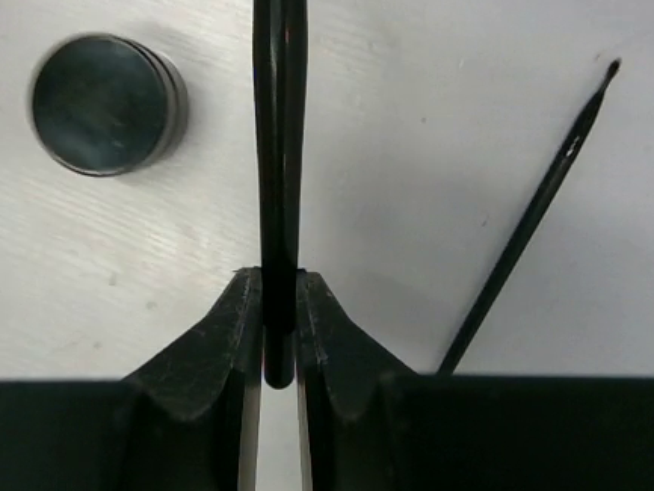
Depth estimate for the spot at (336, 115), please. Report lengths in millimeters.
About 209 mm from the camera.
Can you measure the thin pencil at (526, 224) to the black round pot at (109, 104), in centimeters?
That's roughly 14.8 cm.
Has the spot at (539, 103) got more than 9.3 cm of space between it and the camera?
yes
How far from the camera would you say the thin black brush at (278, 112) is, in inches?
I'd estimate 4.8 in.
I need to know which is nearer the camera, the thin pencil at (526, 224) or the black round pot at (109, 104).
The black round pot is nearer.
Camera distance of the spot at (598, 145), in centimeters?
Close to 21.4 cm.
